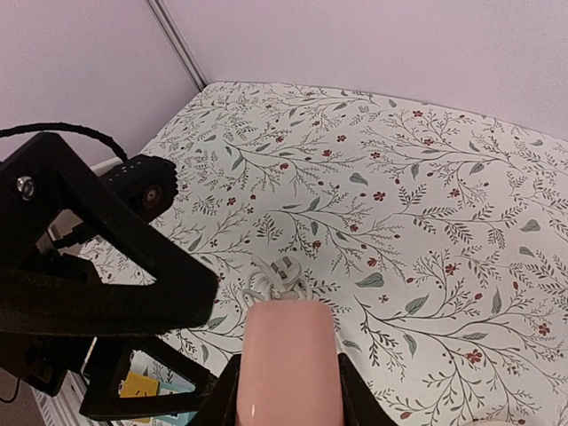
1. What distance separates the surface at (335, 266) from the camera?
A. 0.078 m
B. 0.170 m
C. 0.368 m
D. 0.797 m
C
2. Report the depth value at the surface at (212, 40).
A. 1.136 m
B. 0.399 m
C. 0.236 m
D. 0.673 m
D
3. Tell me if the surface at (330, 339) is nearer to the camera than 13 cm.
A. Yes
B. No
A
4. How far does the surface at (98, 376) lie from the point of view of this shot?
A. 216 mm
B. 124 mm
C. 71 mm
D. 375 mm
B
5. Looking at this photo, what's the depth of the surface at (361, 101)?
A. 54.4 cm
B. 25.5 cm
A
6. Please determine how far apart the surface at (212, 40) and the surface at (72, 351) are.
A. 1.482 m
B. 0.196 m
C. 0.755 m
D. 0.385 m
C
